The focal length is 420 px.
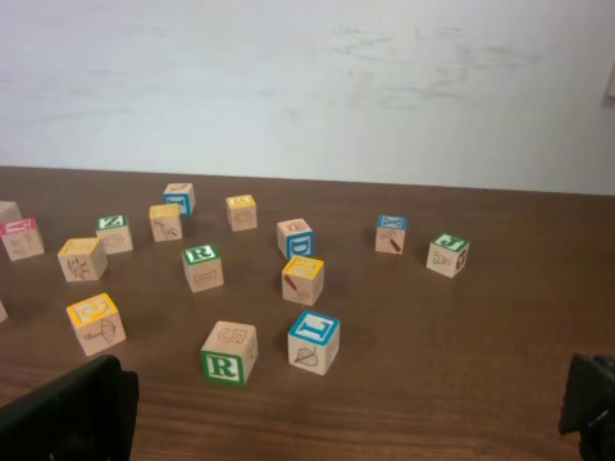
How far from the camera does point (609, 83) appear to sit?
51.7 cm

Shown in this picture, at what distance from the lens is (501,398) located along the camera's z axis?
28.8 centimetres

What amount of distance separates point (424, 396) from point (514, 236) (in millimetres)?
282

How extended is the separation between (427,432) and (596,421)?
0.212m

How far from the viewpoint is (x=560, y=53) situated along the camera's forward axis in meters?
0.506

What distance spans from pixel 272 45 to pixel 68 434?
54.6 cm

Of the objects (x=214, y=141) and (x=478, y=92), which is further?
(x=214, y=141)

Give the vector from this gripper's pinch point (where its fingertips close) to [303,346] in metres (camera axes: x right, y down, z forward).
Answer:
(-0.007, 0.049, 0.206)

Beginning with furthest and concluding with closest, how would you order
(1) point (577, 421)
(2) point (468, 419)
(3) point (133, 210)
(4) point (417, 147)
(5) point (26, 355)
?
1. (4) point (417, 147)
2. (3) point (133, 210)
3. (5) point (26, 355)
4. (2) point (468, 419)
5. (1) point (577, 421)

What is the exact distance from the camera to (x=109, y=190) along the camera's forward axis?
598 millimetres

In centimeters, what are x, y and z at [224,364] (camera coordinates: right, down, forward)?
(-5.7, 9.4, 29.4)

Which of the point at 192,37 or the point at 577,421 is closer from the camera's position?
the point at 577,421

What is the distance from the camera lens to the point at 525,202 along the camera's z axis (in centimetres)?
56.9

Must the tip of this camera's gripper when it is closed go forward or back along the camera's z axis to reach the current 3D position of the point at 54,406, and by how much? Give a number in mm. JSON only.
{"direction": "back", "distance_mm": 23}

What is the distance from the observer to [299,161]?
62.2cm

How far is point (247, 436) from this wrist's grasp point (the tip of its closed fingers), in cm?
20.3

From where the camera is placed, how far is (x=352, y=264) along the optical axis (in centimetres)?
43.7

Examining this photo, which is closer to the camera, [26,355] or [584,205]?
[26,355]

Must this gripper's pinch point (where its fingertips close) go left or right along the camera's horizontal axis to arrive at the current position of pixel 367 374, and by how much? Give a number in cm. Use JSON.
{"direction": "right", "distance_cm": 4.0}

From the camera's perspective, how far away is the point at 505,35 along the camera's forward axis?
504 millimetres

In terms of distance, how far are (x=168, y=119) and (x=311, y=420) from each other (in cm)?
48.6

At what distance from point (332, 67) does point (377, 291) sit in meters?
0.316

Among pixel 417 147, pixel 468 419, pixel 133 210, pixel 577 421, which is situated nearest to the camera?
pixel 577 421

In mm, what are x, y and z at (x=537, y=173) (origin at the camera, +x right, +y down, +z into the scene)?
(337, -84, 590)

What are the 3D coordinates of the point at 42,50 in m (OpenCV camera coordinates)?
(-0.360, -0.246, 0.580)

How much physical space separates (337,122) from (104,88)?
1.093 feet

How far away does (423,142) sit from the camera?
586 mm
